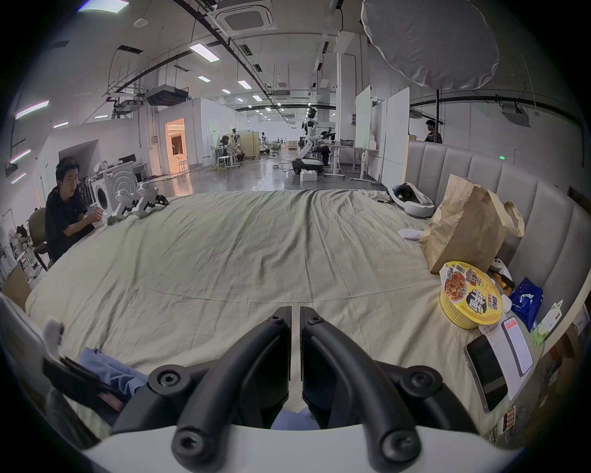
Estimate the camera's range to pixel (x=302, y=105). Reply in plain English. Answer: The distance between the lens and pixel (x=302, y=105) is 553.2 centimetres.
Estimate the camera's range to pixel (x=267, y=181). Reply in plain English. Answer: The distance between the lens and pixel (x=267, y=181) is 354.9 centimetres.
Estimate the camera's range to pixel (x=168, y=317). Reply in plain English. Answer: The distance between the lens and pixel (x=168, y=317) is 25.3 centimetres.
